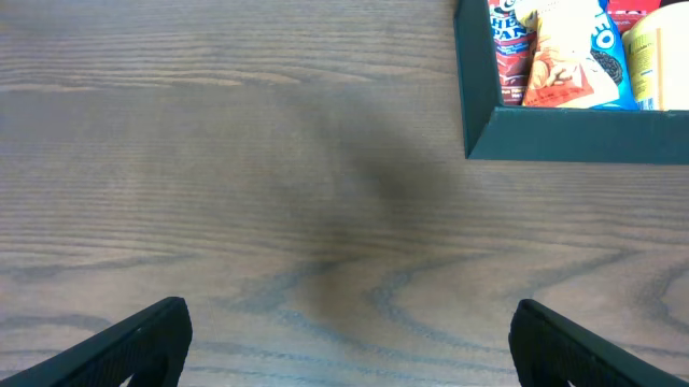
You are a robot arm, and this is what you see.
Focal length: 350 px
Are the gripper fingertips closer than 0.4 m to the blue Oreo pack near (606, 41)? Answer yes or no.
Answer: Yes
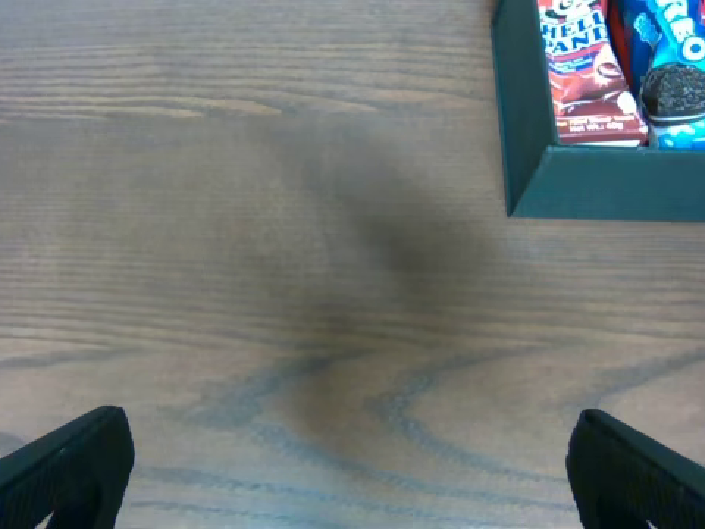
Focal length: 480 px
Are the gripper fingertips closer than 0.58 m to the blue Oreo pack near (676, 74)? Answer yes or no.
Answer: Yes
